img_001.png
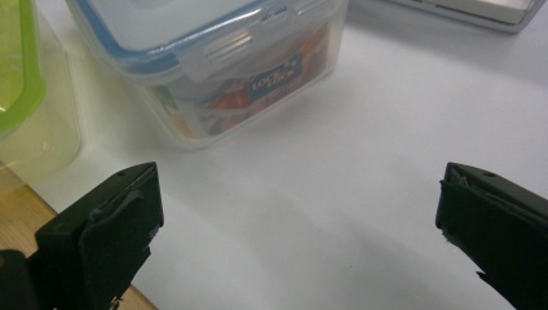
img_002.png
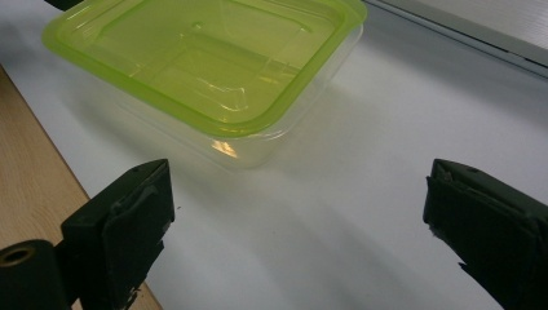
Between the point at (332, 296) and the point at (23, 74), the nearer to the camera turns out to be the point at (332, 296).
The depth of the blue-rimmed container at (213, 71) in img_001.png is 4.4 inches.
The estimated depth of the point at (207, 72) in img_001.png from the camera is 4.3 inches.
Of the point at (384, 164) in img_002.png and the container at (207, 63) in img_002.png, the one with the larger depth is the container at (207, 63) in img_002.png.
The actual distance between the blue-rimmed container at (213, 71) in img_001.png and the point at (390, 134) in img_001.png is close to 4.0 inches.
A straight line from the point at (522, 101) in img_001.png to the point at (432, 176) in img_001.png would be 3.0 inches long.
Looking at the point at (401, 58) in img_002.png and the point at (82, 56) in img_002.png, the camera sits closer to the point at (82, 56) in img_002.png.
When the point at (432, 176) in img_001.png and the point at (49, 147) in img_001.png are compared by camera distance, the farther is the point at (49, 147) in img_001.png.
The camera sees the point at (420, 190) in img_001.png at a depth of 5.4 inches.
